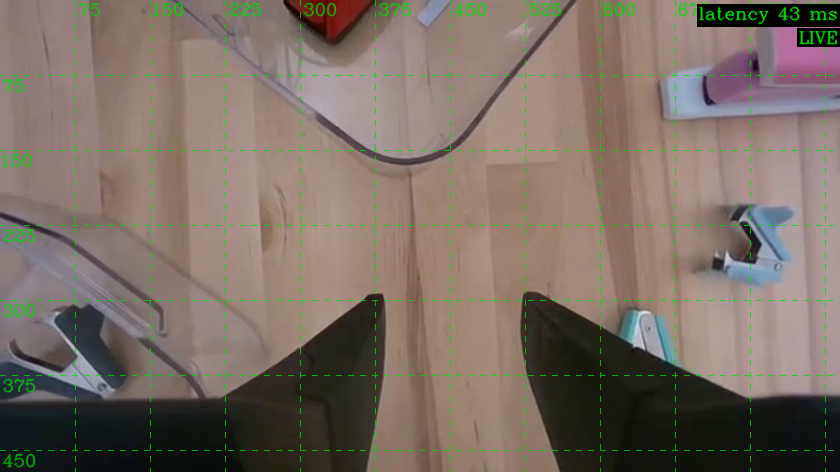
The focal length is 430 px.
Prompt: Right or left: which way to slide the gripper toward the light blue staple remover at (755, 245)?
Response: right

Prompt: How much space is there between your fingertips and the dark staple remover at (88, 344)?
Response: 23.0 cm

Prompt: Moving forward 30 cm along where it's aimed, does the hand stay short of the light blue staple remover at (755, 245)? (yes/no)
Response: no

